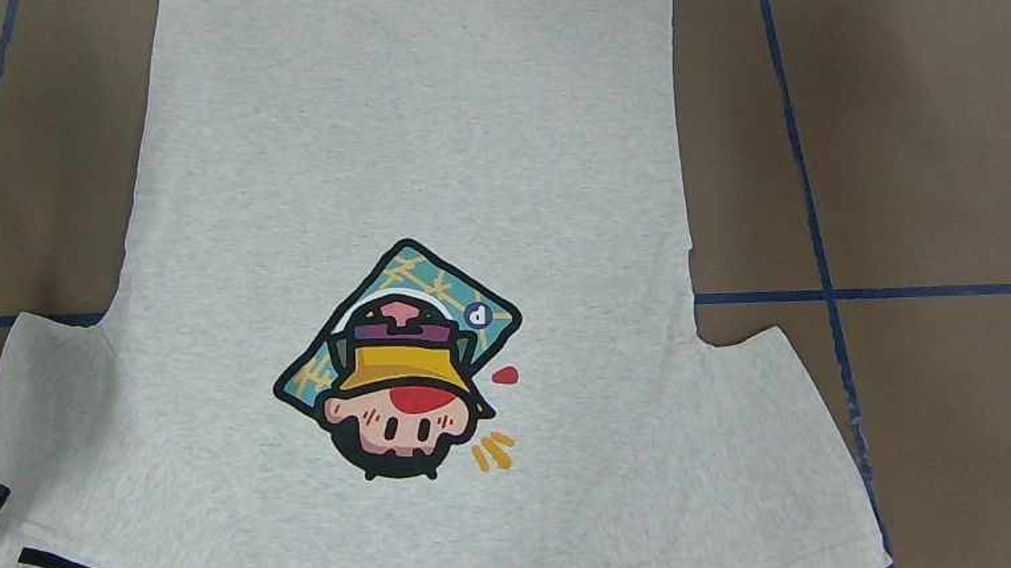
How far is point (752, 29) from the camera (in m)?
0.978
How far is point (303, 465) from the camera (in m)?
0.774
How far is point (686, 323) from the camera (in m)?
0.835
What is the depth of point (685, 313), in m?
0.838
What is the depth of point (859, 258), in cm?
87.8
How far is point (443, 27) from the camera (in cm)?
96.3
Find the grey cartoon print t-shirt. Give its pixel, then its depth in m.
(400, 349), 0.815 m
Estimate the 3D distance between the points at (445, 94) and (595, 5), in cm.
19.7
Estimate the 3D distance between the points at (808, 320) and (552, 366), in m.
0.246
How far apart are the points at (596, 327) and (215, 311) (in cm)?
34.3
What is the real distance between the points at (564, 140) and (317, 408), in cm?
35.1
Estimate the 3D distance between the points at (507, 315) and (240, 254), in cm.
25.1
